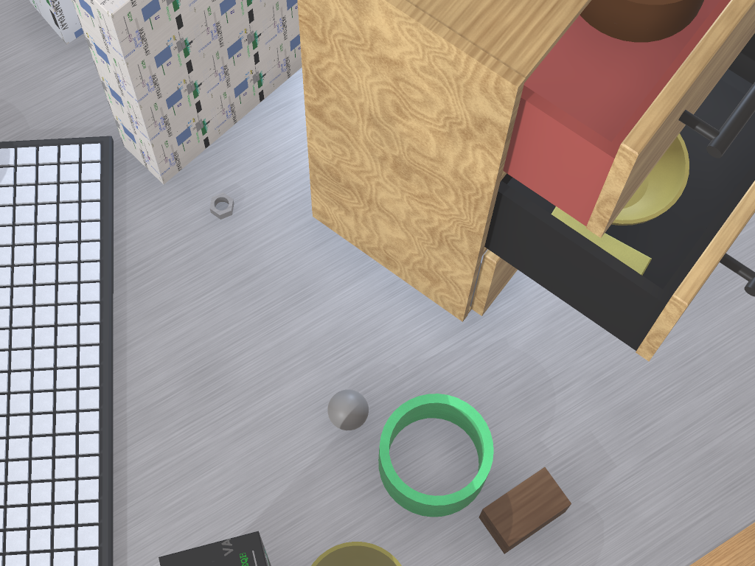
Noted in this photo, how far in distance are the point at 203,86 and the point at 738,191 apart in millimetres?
450

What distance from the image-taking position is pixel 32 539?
1.071 m

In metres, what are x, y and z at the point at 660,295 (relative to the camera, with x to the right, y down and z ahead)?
(0.192, 0.009, 0.910)

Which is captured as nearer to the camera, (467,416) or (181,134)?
(467,416)

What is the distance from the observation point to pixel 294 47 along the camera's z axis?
47.35 inches

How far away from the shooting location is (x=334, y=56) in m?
0.898

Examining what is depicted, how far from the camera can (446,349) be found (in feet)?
3.778

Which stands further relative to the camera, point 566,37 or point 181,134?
point 181,134

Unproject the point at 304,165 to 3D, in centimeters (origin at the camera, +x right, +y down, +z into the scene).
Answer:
(-6.6, -10.6, 121.1)

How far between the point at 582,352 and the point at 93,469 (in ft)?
1.384

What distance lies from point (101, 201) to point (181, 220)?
2.83 inches

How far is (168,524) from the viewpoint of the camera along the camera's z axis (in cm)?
109.4

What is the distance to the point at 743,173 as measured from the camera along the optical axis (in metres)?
1.054

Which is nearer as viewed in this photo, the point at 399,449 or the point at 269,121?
the point at 399,449

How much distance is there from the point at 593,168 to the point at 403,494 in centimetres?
35.5

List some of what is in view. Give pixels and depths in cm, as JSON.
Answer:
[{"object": "block", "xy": [524, 510], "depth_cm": 106.8}, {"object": "nut", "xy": [222, 199], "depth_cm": 119.2}]

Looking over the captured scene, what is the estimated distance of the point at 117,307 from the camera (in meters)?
1.160

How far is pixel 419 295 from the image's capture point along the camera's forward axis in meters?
1.169
